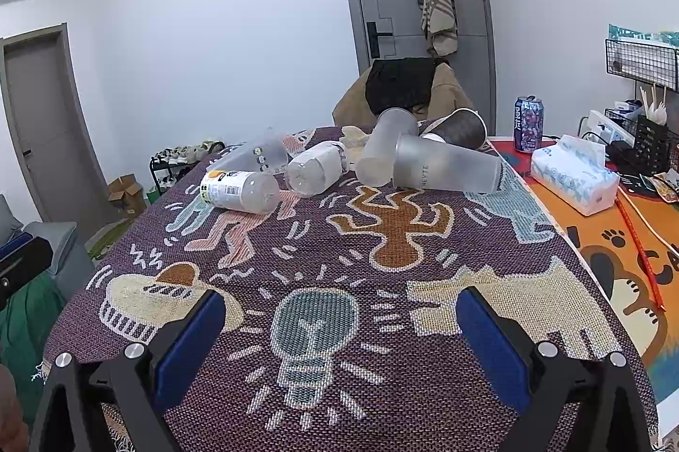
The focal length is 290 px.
Question: Give your best guess for how wide the labelled bottle near x=250, y=192 is. In metres, please.
Answer: About 0.058m

Question: How far would I have to move to get from the drink can near x=528, y=108 to the tissue pack near x=570, y=166 in a straight line (metres)?
Answer: About 0.189m

Question: What distance is the tissue pack near x=570, y=166 from the camera at (metres)?
Answer: About 0.326m

